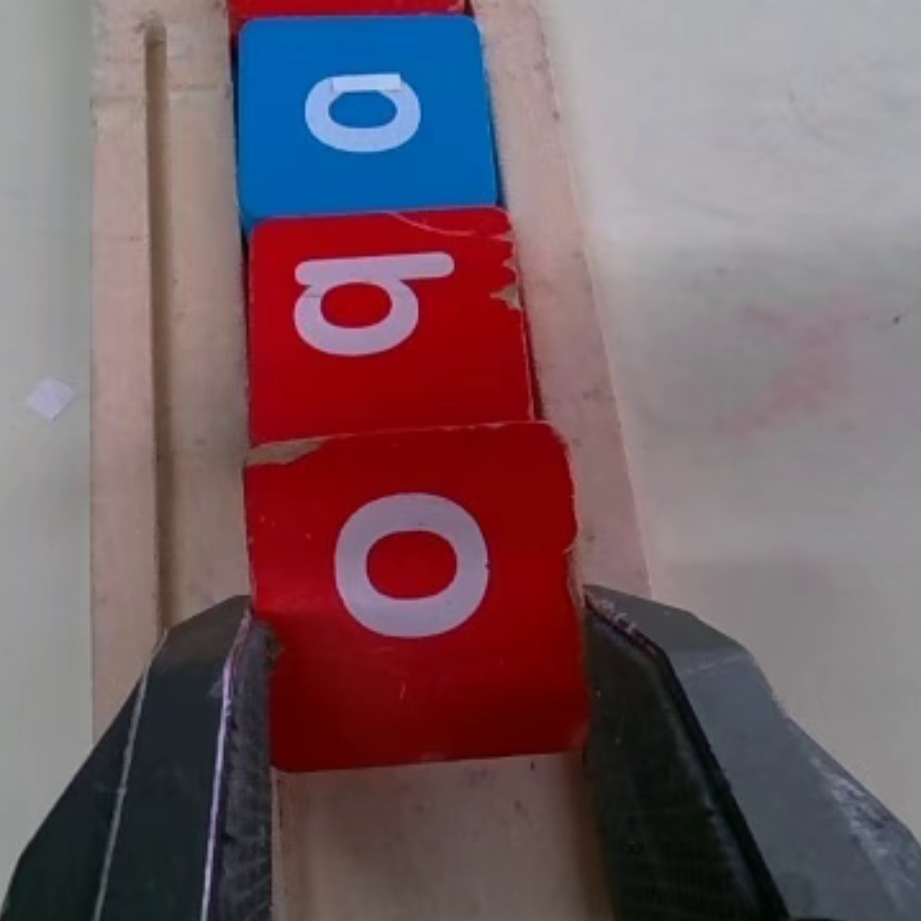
the blue block camera range: 0.12 m
the blue block width across: 0.03 m
